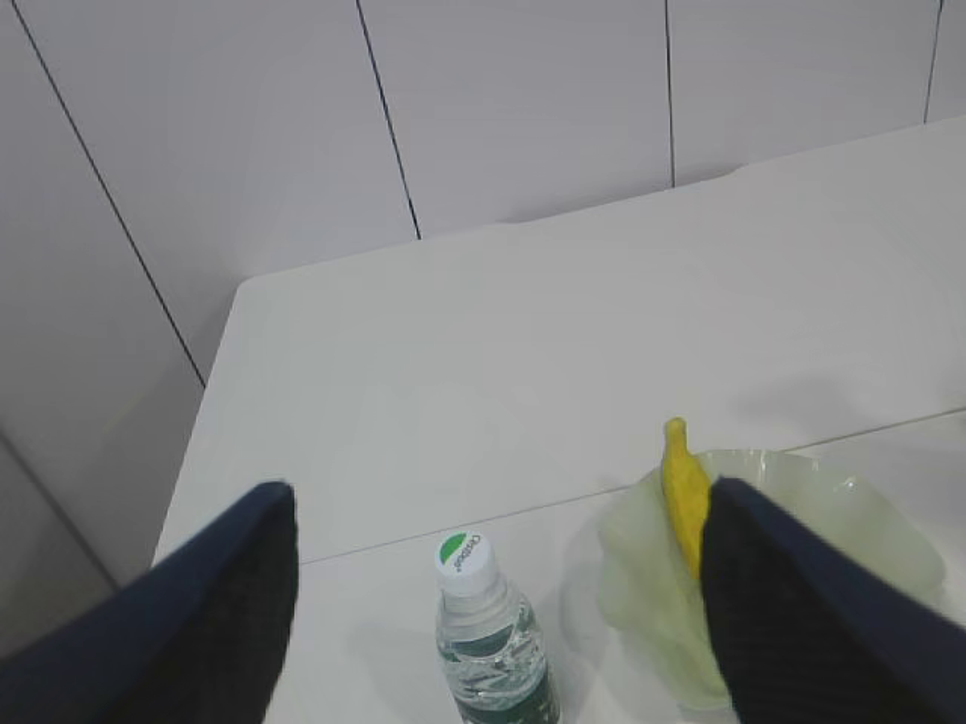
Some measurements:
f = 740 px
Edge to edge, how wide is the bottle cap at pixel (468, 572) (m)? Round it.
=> 0.03
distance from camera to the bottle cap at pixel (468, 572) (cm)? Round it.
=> 38
